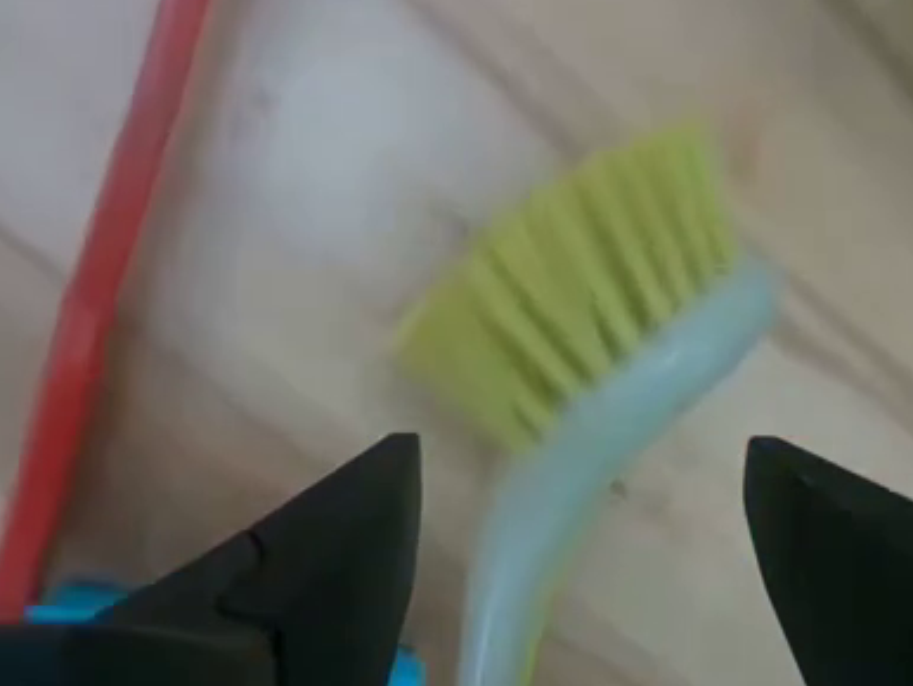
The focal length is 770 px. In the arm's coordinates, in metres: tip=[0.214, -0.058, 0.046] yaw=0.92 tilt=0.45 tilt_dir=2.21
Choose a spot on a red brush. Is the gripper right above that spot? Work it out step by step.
Red brush: at (88, 308)
Where the gripper would land: (539, 442)
Error right in the image: about -0.080 m
Error up in the image: about 0.024 m
Image right, in the arm's axes = (cos(yaw), sin(yaw)) = (cos(0.92), sin(0.92)) = (0.606, 0.796)
Image up, in the arm's axes = (-sin(yaw), cos(yaw)) = (-0.796, 0.606)
Move = error right * image right + error up * image up = -0.080 * (0.606, 0.796) + 0.024 * (-0.796, 0.606) = (-0.068, -0.049) m
Goal = tip + move = (0.214, -0.058) + (-0.068, -0.049) = (0.146, -0.107) m
Length of the move = sqrt((-0.068)^2 + (-0.049)^2) = 0.084 m
Lined up (within 0.02 m)? 0.084 >= 0.02, so no
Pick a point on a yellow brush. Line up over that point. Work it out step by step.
Yellow brush: at (601, 306)
Where the gripper would land: (539, 442)
Error right in the image: about 0.012 m
Error up in the image: about 0.025 m
Image right, in the arm's axes = (cos(yaw), sin(yaw)) = (cos(0.92), sin(0.92)) = (0.606, 0.796)
Image up, in the arm's axes = (-sin(yaw), cos(yaw)) = (-0.796, 0.606)
Move = error right * image right + error up * image up = 0.012 * (0.606, 0.796) + 0.025 * (-0.796, 0.606) = (-0.013, 0.025) m
Goal = tip + move = (0.214, -0.058) + (-0.013, 0.025) = (0.201, -0.033) m
Length of the move = sqrt((-0.013)^2 + 0.025^2) = 0.028 m
Lined up to begin with (within 0.02 m)? 0.028 >= 0.02, so no
